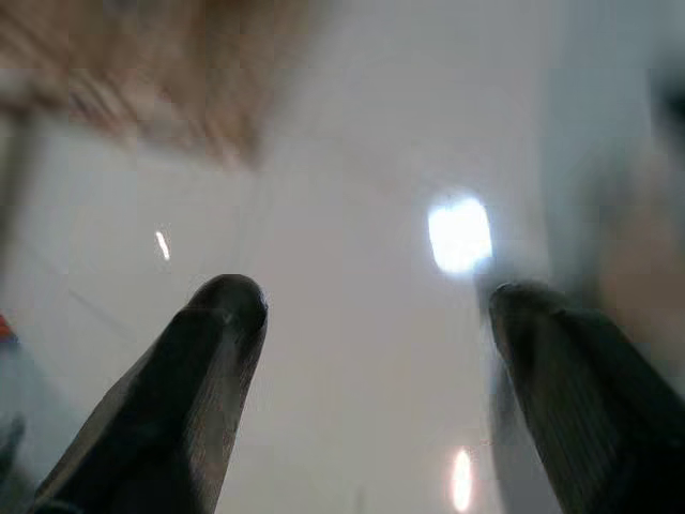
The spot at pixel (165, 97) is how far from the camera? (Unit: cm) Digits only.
55.7
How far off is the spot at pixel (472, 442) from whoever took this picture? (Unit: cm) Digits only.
62.0
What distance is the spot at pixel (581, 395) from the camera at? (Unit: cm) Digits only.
6.7
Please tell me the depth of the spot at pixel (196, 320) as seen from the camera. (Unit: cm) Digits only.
7.3
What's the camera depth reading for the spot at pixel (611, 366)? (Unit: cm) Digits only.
6.4
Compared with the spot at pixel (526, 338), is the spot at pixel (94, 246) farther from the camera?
Yep.
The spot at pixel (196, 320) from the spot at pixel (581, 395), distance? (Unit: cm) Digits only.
6.3
